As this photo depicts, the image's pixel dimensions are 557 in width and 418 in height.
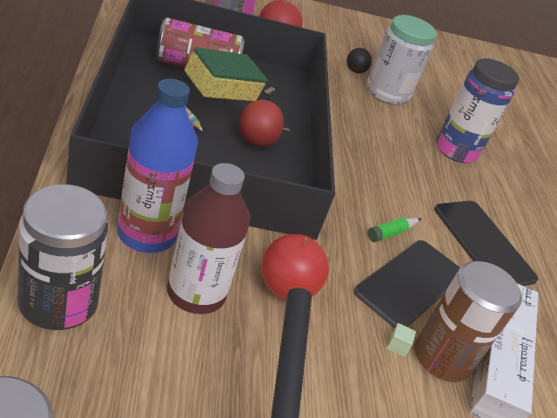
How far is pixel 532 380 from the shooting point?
2.342 feet

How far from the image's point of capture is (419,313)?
0.790 metres

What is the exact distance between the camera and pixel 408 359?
746mm

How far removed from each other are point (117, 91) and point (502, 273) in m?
0.570

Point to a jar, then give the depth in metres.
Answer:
(61, 256), 0.591 metres

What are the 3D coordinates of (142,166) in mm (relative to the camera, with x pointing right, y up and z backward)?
(-134, 42, -692)

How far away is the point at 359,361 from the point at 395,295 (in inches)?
4.23

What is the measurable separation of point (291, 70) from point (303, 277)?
0.509m

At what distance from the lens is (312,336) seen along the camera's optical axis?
0.736 meters

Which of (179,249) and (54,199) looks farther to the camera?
(179,249)

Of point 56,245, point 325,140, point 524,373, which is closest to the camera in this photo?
point 56,245

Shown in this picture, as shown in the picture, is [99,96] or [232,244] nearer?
[232,244]

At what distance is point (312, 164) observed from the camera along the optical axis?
96.1 centimetres

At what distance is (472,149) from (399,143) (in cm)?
10.6

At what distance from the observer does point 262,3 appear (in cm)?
130.8

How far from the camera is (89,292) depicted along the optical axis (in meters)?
0.642

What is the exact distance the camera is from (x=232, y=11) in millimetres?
1083

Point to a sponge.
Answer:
[224,75]

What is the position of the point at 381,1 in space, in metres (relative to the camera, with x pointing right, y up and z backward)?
(0.456, 0.917, -3.107)
